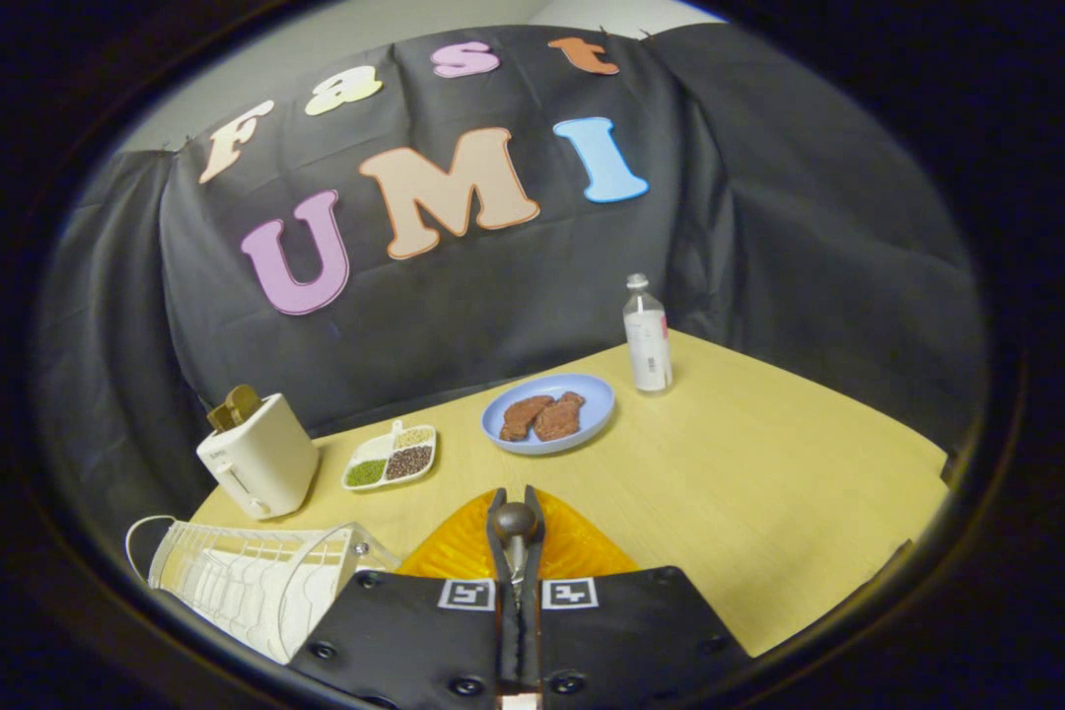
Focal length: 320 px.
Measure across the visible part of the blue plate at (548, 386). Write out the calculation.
True span ~ 18.9 cm
Opposite edges: (485, 433), (614, 396)
Span in the image = sqrt((614 - 485)**2 + (433 - 396)**2) = 134 px
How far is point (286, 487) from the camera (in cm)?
34.4
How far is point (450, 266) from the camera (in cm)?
65.3
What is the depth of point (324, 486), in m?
0.408
